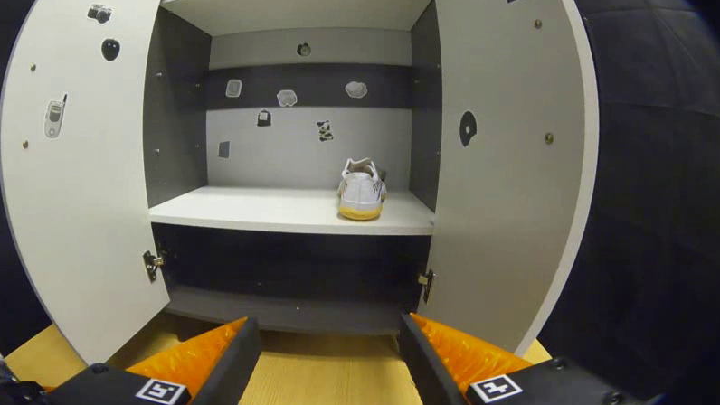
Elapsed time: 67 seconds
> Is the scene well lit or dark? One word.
Well-lit
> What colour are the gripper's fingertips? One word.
Orange
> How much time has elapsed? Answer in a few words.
67 seconds
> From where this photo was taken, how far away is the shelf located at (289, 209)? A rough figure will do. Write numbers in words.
Forty-eight centimetres.
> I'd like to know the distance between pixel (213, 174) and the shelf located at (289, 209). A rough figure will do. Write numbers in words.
Thirty-one centimetres.
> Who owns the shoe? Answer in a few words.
Can't tell from the photo.
